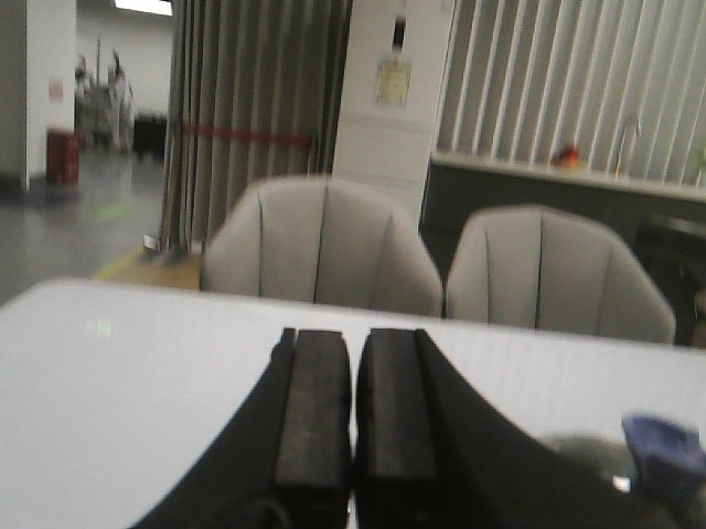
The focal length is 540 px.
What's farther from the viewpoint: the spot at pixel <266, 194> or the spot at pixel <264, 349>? spot at pixel <266, 194>
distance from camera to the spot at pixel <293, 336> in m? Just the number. 0.111
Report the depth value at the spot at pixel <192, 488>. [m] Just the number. 0.066
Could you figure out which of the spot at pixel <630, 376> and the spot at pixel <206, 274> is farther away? spot at pixel <206, 274>
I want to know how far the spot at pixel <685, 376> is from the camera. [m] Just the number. 0.816
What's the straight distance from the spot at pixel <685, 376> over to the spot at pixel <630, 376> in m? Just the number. 0.104
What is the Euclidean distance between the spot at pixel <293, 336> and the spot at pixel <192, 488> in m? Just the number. 0.046
